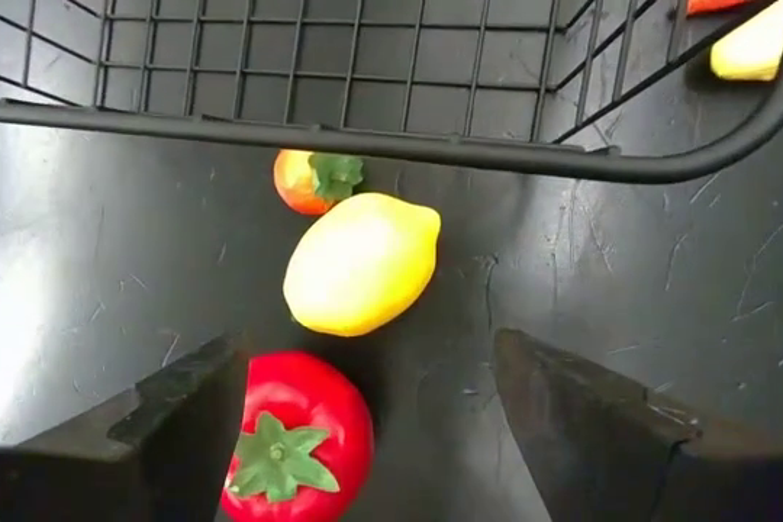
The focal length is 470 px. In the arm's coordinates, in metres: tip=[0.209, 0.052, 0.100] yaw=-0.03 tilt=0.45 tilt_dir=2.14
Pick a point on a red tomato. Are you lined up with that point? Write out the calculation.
Red tomato: at (299, 441)
Spot straight below the gripper: (416, 311)
Offset right in the image ≈ -0.035 m
Offset up in the image ≈ -0.042 m
Image right, in the arm's axes = (cos(yaw), sin(yaw)) = (cos(-0.03), sin(-0.03)) = (1.000, -0.030)
Image up, in the arm's axes = (-sin(yaw), cos(yaw)) = (0.030, 1.000)
Move = offset right × image right + offset up × image up = -0.035 × (1.000, -0.030) + (-0.042) × (0.030, 1.000) = (-0.036, -0.041) m
Target = tip + move = (0.209, 0.052) + (-0.036, -0.041) = (0.173, 0.011) m
Distance to move = √((-0.036)² + (-0.041)²) = 0.055 m
Lined up (within 0.02 m)? 0.055 ≥ 0.02, so no
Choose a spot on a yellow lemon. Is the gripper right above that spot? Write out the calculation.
Yellow lemon: at (363, 264)
Spot straight below the gripper: (416, 311)
Offset right in the image ≈ -0.015 m
Offset up in the image ≈ 0.021 m
Image right, in the arm's axes = (cos(yaw), sin(yaw)) = (cos(-0.03), sin(-0.03)) = (1.000, -0.030)
Image up, in the arm's axes = (-sin(yaw), cos(yaw)) = (0.030, 1.000)
Move = offset right × image right + offset up × image up = -0.015 × (1.000, -0.030) + 0.021 × (0.030, 1.000) = (-0.014, 0.021) m
Target = tip + move = (0.209, 0.052) + (-0.014, 0.021) = (0.195, 0.073) m
Distance to move = √((-0.014)² + 0.021²) = 0.025 m
Lined up (within 0.02 m)? 0.025 ≥ 0.02, so no
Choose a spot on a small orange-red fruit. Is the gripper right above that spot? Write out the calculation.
Small orange-red fruit: at (315, 179)
Spot straight below the gripper: (416, 311)
Offset right in the image ≈ -0.037 m
Offset up in the image ≈ 0.056 m
Image right, in the arm's axes = (cos(yaw), sin(yaw)) = (cos(-0.03), sin(-0.03)) = (1.000, -0.030)
Image up, in the arm's axes = (-sin(yaw), cos(yaw)) = (0.030, 1.000)
Move = offset right × image right + offset up × image up = -0.037 × (1.000, -0.030) + 0.056 × (0.030, 1.000) = (-0.035, 0.057) m
Target = tip + move = (0.209, 0.052) + (-0.035, 0.057) = (0.174, 0.109) m
Distance to move = √((-0.035)² + 0.057²) = 0.067 m
Lined up (within 0.02 m)? 0.067 ≥ 0.02, so no
